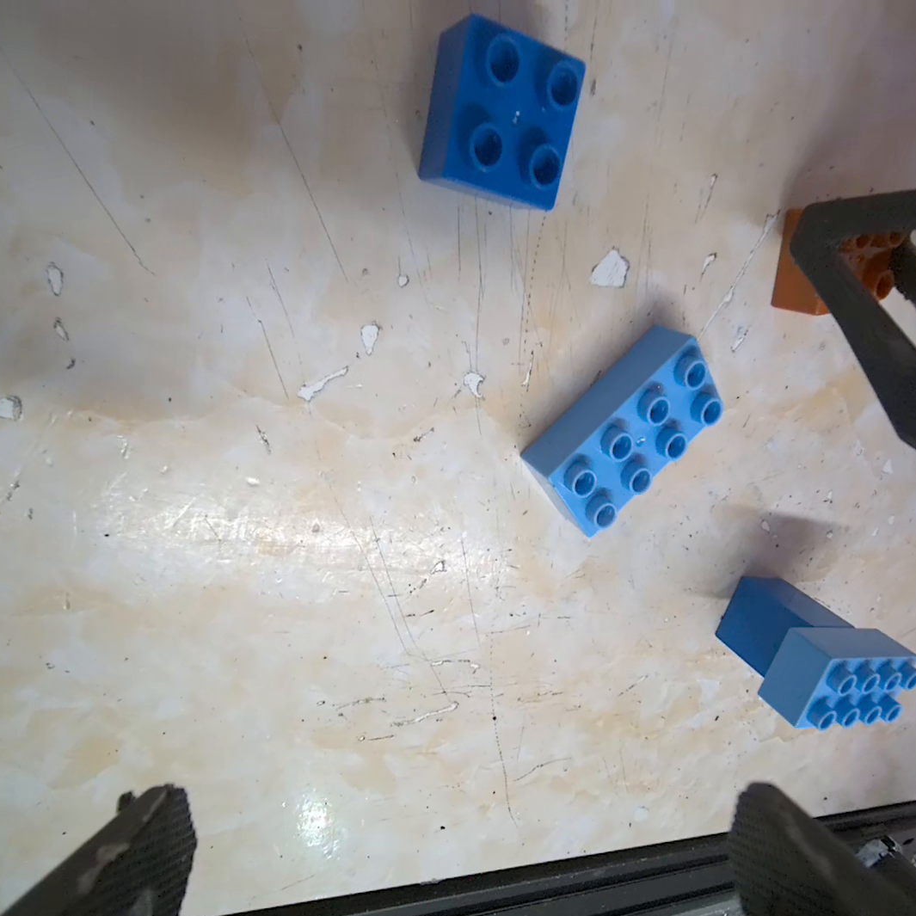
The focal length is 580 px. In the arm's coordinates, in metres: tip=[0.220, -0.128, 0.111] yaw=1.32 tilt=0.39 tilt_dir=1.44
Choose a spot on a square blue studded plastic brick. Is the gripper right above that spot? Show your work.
Square blue studded plastic brick: pixel (507, 83)
Spot straight below the gripper: (329, 536)
Error right in the picture ≈ 0.045 m
Error up in the picture ≈ 0.111 m
Picture right, in the arm's axes = (cos(yaw), sin(yaw)) = (cos(1.32), sin(1.32)) = (0.248, 0.969)
Picture up, in the arm's axes = (-sin(yaw), cos(yaw)) = (-0.969, 0.248)
Move = error right × picture right + error up × picture up = 0.045 × (0.248, 0.969) + 0.111 × (-0.969, 0.248) = (-0.096, 0.071) m
Target = tip + move = (0.220, -0.128) + (-0.096, 0.071) = (0.124, -0.057) m
Distance to move = √((-0.096)² + 0.071²) = 0.119 m
Lined up (within 0.02 m)? 0.119 ≥ 0.02, so no
